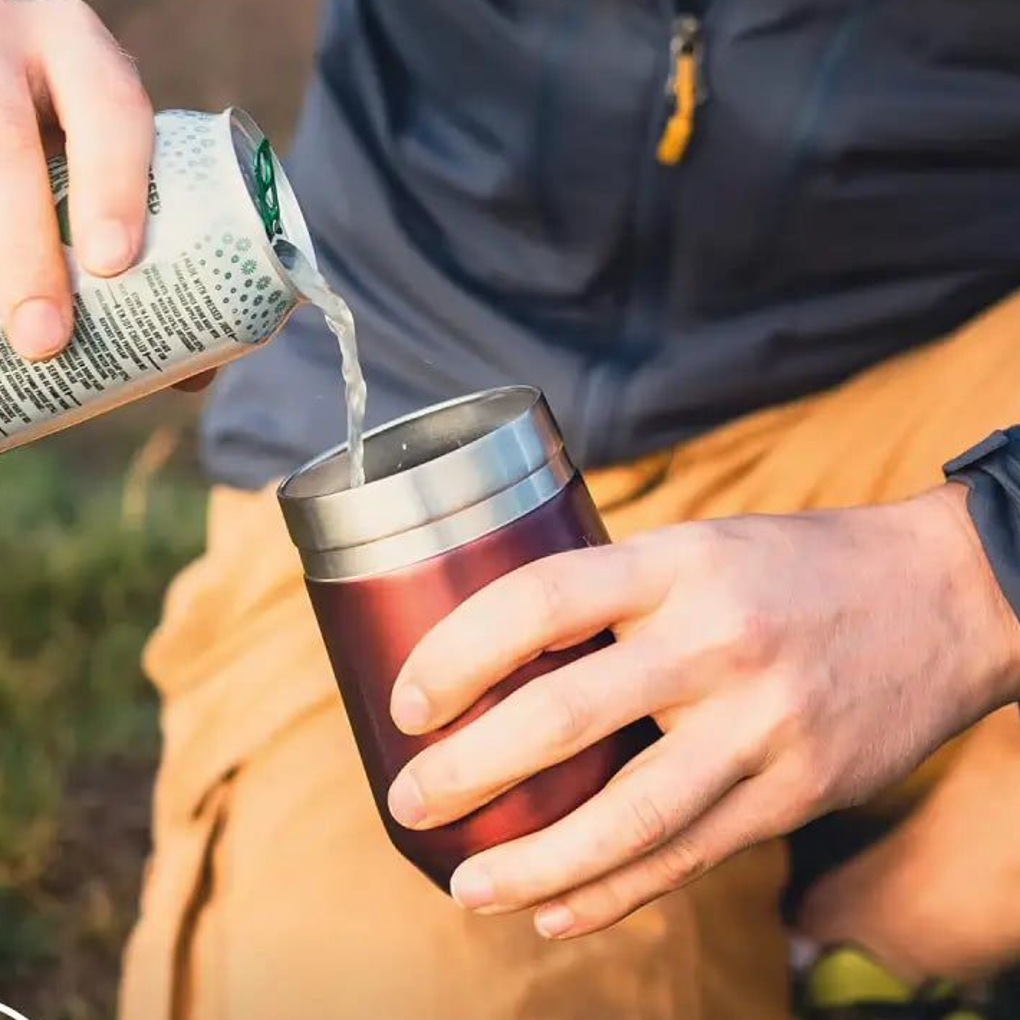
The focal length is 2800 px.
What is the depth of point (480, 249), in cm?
88.4
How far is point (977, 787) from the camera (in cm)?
89.7
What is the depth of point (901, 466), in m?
0.88
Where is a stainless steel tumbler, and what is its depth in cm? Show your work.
Pixel: (425, 569)
Endpoints: (425, 410), (447, 884)
Apparent size = √((447 - 425)² + (884 - 410)²) = 475 px
Actual size ≈ 11.5 cm
Depth = focal length × actual size / apparent size = 2800 × 11.5 / 475 = 67.8 cm
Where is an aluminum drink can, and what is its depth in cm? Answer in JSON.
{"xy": [115, 316], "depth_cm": 67.8}
